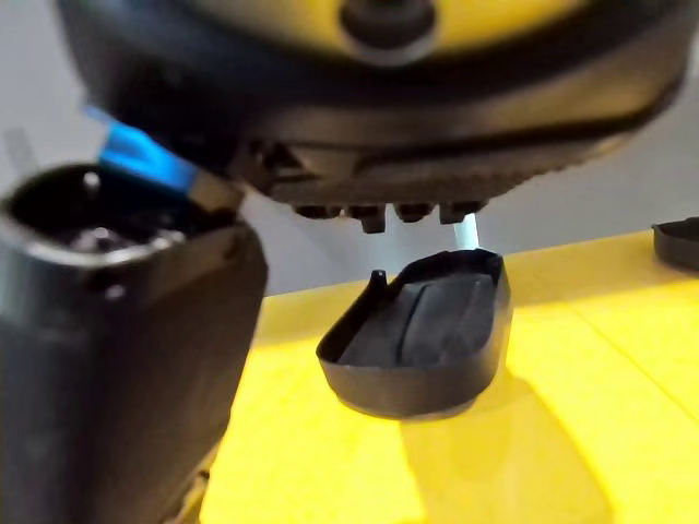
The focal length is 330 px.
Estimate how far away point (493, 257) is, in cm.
42.1
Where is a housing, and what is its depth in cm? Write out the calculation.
Pixel: (419, 344)
Opposite edges: (316, 351), (509, 325)
Apparent size = √((509 − 316)² + (351 − 325)²) = 195 px
Actual size ≈ 16.2 cm
Depth = focal length × actual size ÷ apparent size = 330 × 16.2 ÷ 195 = 27.4 cm
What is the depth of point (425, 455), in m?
0.182
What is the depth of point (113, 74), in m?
0.047
